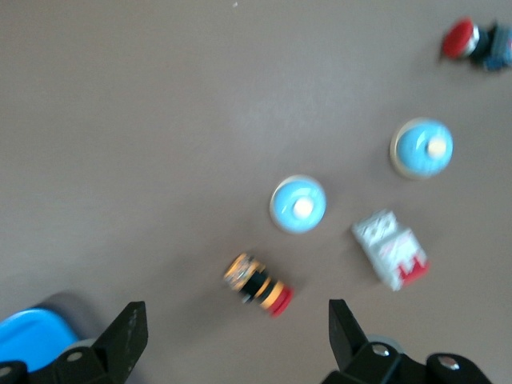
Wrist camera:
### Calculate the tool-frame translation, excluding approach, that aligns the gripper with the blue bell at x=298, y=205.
5.6cm to the right, 2.7cm up

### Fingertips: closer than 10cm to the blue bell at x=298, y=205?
Nope

